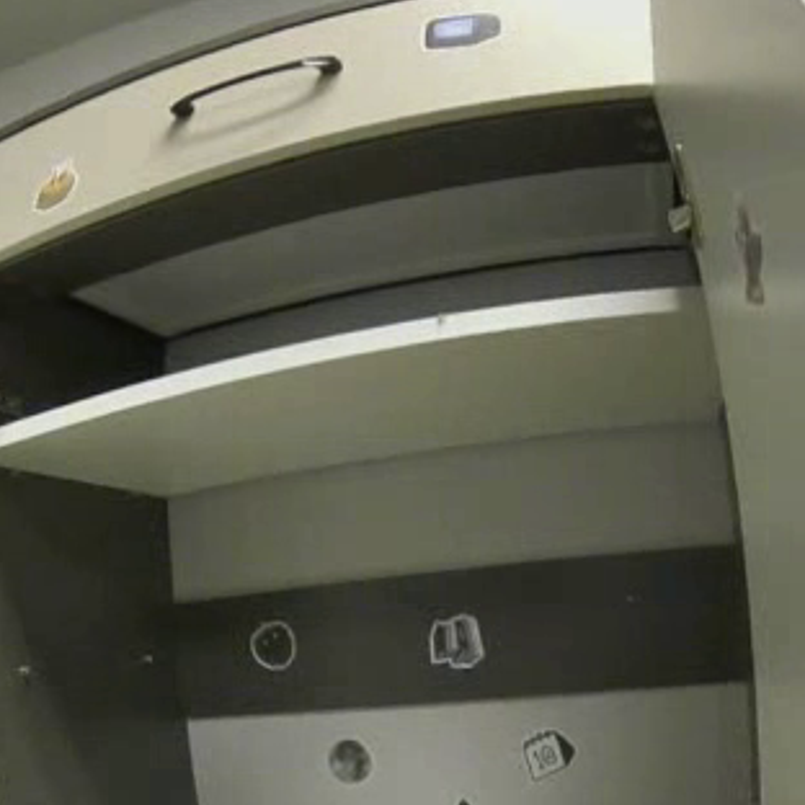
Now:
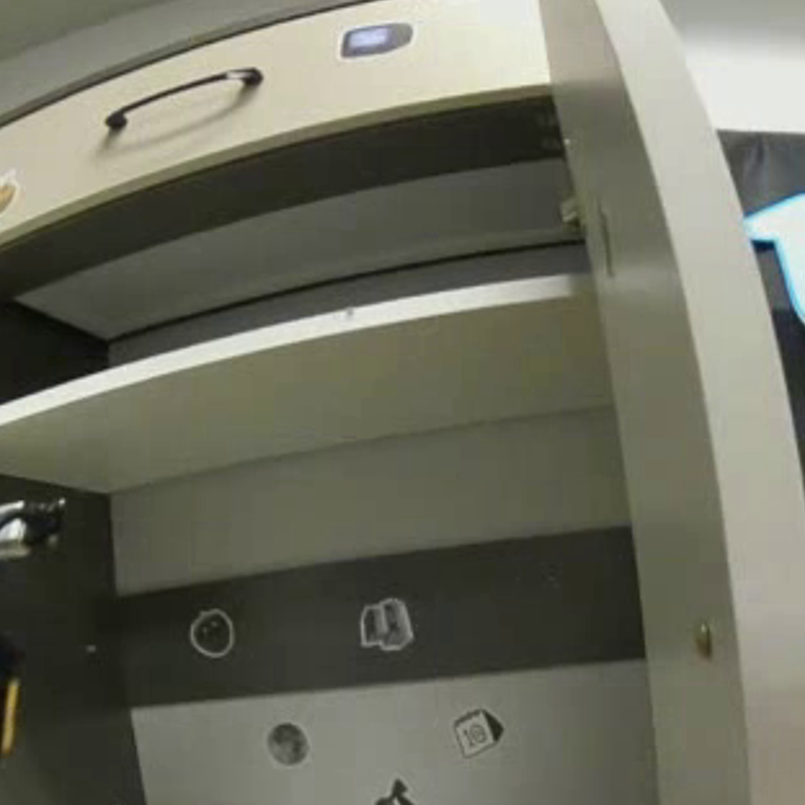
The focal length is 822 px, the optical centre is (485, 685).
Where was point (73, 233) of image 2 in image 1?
[135, 226]
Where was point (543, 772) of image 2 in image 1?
[615, 797]
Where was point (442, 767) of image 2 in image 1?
[509, 789]
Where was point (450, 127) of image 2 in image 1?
[541, 125]
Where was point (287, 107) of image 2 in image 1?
[368, 98]
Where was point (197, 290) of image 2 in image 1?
[264, 288]
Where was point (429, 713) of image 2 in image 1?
[498, 733]
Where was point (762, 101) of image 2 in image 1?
out of view
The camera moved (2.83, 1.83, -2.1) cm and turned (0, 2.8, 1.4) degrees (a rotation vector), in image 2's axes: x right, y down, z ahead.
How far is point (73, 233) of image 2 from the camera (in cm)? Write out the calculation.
In image 1: (135, 226)
Lens distortion: too large to triangulate
Depth by eye ≈ 43.5 cm
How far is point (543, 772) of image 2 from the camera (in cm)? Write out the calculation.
In image 1: (615, 797)
Lens distortion: too large to triangulate
Depth by eye ≈ 69.8 cm
